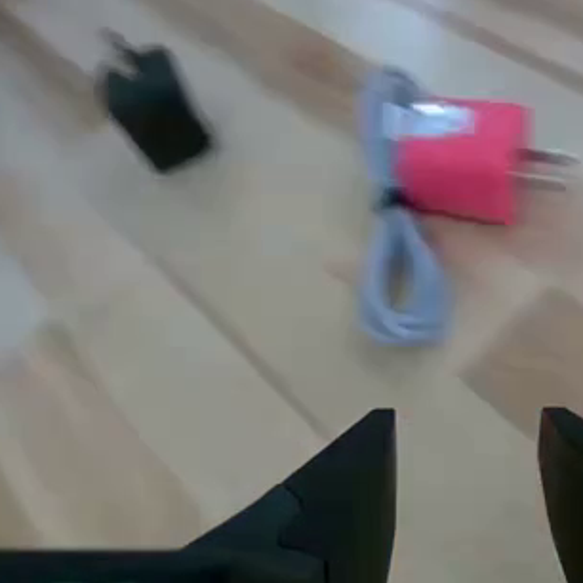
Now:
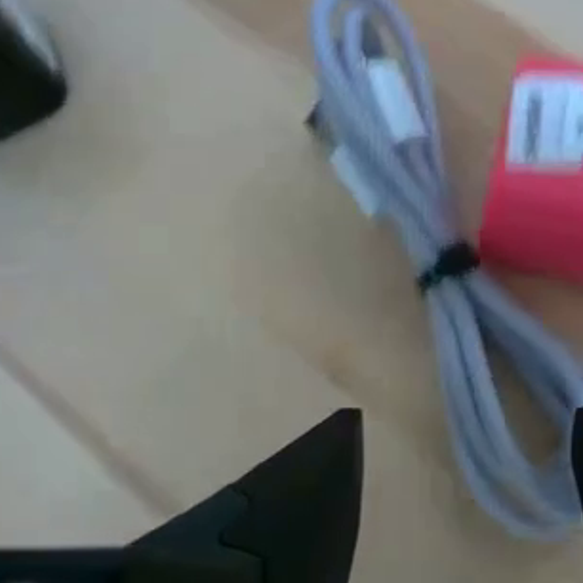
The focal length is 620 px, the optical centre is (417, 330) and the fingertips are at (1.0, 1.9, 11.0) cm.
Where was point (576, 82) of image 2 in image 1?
[433, 102]
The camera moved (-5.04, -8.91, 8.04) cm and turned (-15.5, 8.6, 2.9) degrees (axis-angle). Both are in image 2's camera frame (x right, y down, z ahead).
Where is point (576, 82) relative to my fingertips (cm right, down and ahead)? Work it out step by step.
Same point in image 1: (433, 102)
Lens distortion: small
Without the rotation = (433, 102) rotated by (15.5, -8.6, -2.9) degrees = (316, -117)
Shift in x = 316 − 576 = -260 px
Pixels from centre = 316 − 417 = -101 px
Depth = (focal length × move right − pixels from centre × move ahead) ÷ shift = (620 × (-5.04) − (-101) × 8.04) ÷ (-260) = (-3124.8 − (-812.04)) ÷ (-260) = -2312.76 ÷ (-260) = 8.9 cm
Right of the camera = (x − centre x) × depth ÷ focal length = (576 − 417) × 8.9 ÷ 620 = 2.3 cm
Down from the camera = (y − centre y) × depth ÷ focal length = (82 − 330) × 8.9 ÷ 620 = -3.6 cm
From the fingertips = (right, down, depth) − fingertips = (2.3, -3.6, 8.9) − (1.0, 1.9, 11.0) = (1.3, -5.5, -2.1) cm
Between the fingers? no
